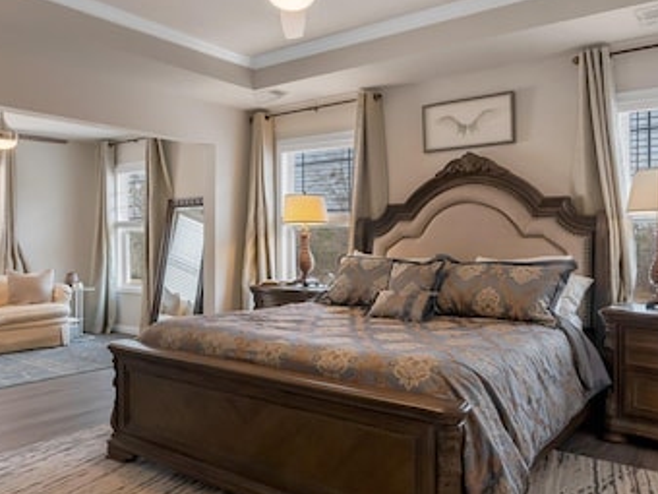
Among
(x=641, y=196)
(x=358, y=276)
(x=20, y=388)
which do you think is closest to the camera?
(x=641, y=196)

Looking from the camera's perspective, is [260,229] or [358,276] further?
[260,229]

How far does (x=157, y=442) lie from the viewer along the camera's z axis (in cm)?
306

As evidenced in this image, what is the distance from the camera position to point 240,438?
2.67 meters

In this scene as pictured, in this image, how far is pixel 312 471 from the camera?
2.41 metres

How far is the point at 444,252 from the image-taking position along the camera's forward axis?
181 inches

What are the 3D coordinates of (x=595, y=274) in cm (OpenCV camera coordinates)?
(181, 18, 392)

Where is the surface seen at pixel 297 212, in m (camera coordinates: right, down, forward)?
(-0.26, -0.30, 5.07)

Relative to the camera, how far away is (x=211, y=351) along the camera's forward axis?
9.38 ft

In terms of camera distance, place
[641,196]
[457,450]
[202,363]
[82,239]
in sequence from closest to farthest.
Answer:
[457,450], [202,363], [641,196], [82,239]

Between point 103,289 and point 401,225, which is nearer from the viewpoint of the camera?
point 401,225

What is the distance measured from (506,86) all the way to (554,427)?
2717mm

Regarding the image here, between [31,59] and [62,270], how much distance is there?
14.7 ft

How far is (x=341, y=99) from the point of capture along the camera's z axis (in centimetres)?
542

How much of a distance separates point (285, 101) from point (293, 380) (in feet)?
12.4

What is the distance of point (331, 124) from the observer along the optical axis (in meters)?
5.55

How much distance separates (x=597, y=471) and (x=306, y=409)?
5.47 feet

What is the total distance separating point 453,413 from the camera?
199 cm

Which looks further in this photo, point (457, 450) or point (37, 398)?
point (37, 398)

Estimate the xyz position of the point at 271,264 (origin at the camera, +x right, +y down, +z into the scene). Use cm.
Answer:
(-55, 17, 583)

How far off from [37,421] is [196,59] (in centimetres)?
288

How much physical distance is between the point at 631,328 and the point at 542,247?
98 cm

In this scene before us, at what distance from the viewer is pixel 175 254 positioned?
714cm
